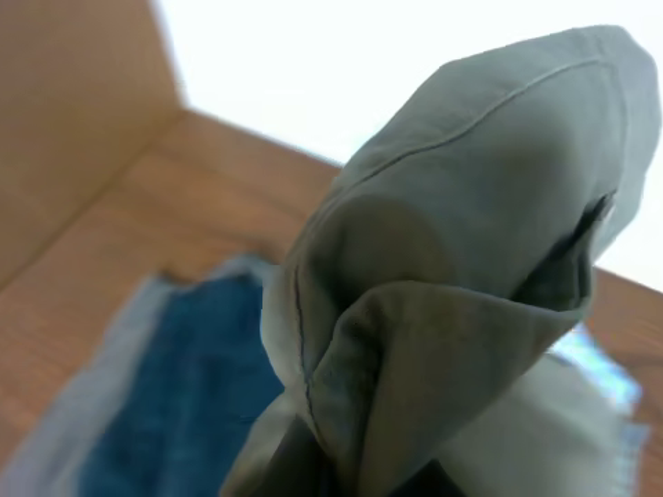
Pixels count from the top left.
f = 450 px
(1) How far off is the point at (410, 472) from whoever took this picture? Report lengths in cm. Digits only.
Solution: 6.1
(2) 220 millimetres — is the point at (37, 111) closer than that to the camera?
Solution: No
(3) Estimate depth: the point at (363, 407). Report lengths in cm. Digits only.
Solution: 7.6
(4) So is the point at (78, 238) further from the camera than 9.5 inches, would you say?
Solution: Yes
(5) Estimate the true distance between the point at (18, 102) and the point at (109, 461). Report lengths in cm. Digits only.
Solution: 28.2
